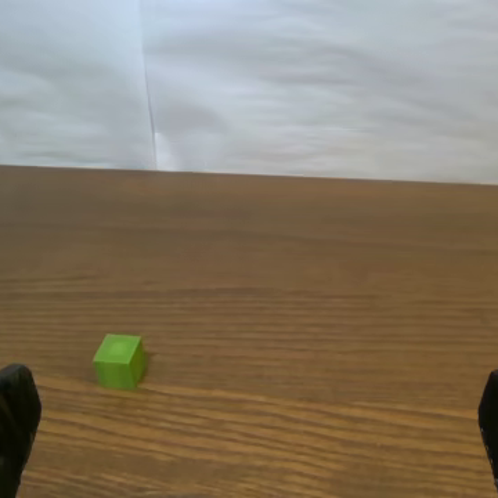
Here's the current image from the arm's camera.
8 cm: is the green cube at x=118, y=360 wider than that? Yes or no?
Answer: No.
